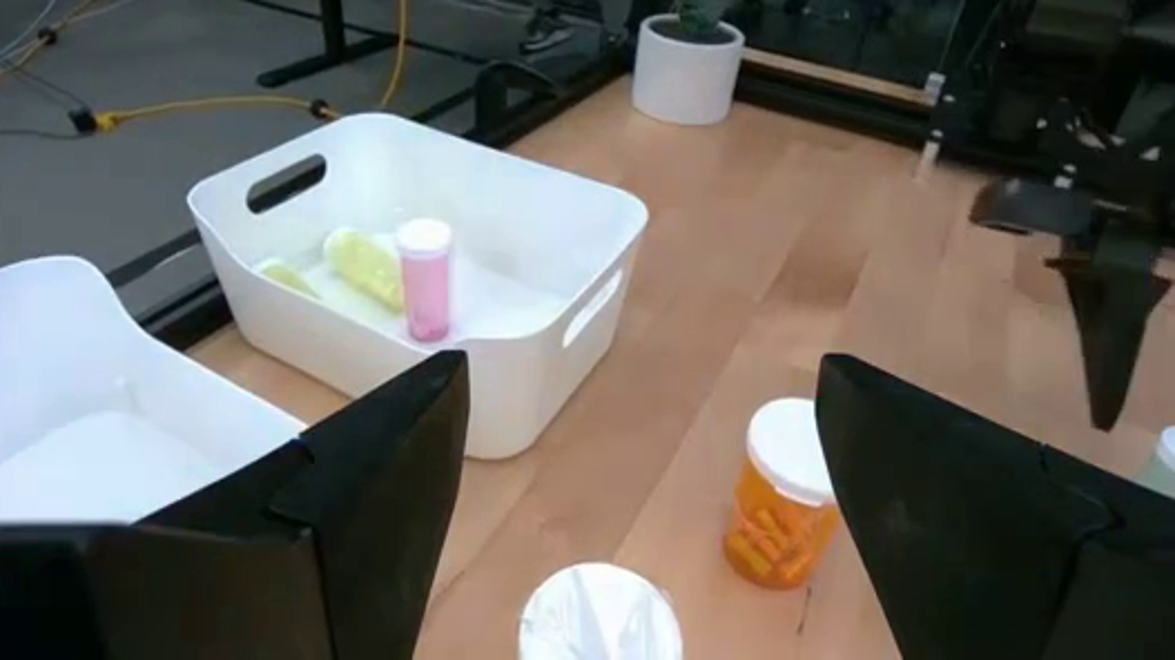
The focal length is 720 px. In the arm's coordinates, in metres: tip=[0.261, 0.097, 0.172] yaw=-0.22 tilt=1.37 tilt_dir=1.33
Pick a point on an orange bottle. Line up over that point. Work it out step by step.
Orange bottle: at (783, 496)
Spot straight below the gripper: below the picture
Error right in the picture ≈ 0.076 m
Error up in the picture ≈ 0.090 m
Picture right, in the arm's axes = (cos(yaw), sin(yaw)) = (cos(-0.22), sin(-0.22)) = (0.976, -0.218)
Picture up, in the arm's axes = (-sin(yaw), cos(yaw)) = (0.218, 0.976)
Move = error right * picture right + error up * picture up = 0.076 * (0.976, -0.218) + 0.090 * (0.218, 0.976) = (0.094, 0.071) m
Target = tip + move = (0.261, 0.097) + (0.094, 0.071) = (0.355, 0.168) m
Length of the move = sqrt(0.094^2 + 0.071^2) = 0.118 m
Lined up already (within 0.02 m)? 0.118 >= 0.02, so no
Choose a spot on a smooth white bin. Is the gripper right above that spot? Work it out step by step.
Smooth white bin: at (547, 377)
Spot straight below the gripper: below the picture
Error right in the picture ≈ -0.009 m
Error up in the picture ≈ 0.155 m
Picture right, in the arm's axes = (cos(yaw), sin(yaw)) = (cos(-0.22), sin(-0.22)) = (0.976, -0.218)
Picture up, in the arm's axes = (-sin(yaw), cos(yaw)) = (0.218, 0.976)
Move = error right * picture right + error up * picture up = -0.009 * (0.976, -0.218) + 0.155 * (0.218, 0.976) = (0.025, 0.153) m
Target = tip + move = (0.261, 0.097) + (0.025, 0.153) = (0.286, 0.250) m
Length of the move = sqrt(0.025^2 + 0.153^2) = 0.155 m
Lined up (within 0.02 m)? 0.155 >= 0.02, so no
